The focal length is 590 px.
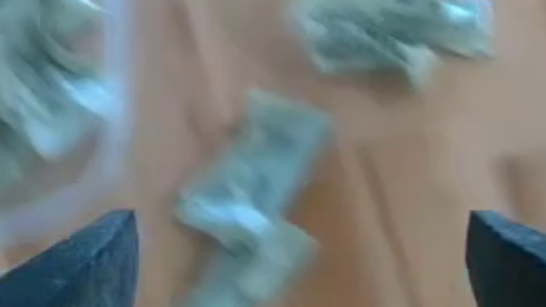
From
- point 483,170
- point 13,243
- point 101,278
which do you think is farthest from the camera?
point 483,170

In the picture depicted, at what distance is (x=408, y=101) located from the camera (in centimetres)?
22.5

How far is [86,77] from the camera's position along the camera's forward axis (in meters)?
0.21

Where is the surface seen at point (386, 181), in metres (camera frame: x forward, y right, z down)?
(0.222, 0.042, 0.010)

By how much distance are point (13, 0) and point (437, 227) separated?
0.565 ft

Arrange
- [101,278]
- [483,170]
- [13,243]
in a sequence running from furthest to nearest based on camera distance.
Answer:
[483,170] → [13,243] → [101,278]

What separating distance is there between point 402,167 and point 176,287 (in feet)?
0.31

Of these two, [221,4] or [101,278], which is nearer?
[101,278]

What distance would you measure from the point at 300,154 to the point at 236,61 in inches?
1.65

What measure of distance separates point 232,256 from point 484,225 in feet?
0.39

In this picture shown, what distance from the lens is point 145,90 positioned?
8.43 inches

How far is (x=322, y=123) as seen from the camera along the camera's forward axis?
217 millimetres

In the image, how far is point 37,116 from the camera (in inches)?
8.20

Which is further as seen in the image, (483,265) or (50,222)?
(50,222)

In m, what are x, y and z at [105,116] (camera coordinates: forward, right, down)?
(0.212, -0.061, -0.014)

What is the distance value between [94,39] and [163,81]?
30 mm

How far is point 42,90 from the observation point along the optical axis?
0.21m

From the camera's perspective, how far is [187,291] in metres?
0.21

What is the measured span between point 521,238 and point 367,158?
0.13 m

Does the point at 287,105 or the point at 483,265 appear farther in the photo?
the point at 287,105

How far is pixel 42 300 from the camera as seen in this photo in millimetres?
71

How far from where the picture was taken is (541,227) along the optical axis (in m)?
0.23

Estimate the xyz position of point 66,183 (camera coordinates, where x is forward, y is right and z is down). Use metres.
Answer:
(0.209, -0.074, 0.011)
